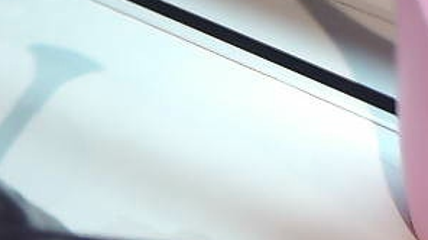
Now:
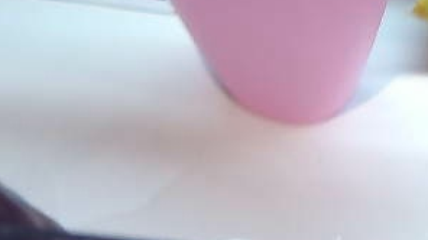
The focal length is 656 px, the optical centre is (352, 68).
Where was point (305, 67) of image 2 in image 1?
out of view
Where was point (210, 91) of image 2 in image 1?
[389, 217]
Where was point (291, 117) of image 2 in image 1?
out of view
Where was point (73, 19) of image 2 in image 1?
[265, 96]
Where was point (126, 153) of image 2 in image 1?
out of view
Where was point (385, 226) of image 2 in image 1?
out of view
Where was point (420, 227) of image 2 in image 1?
out of view
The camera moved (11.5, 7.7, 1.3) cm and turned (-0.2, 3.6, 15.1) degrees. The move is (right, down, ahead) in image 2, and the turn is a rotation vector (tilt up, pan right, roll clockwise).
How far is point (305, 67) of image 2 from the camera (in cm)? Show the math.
Same point in image 1: out of view, so can't triangulate
Depth by eye ≈ 35.1 cm
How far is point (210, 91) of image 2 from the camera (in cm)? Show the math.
Same point in image 1: (389, 217)
Lens distortion: small
With the camera's turn undone = (389, 217) rotated by (0.2, -3.6, -15.1) degrees = (385, 205)
Parallax in x = 385 - 210 = 175 px
Pixels from centre = 385 - 352 = 33 px
Depth = (focal length × move right - pixels from centre × move ahead) / parallax = (656 × 11.5 - 33 × 1.3) / 175 = (7544 - 42.9) / 175 = 7501.1 / 175 = 42.9 cm
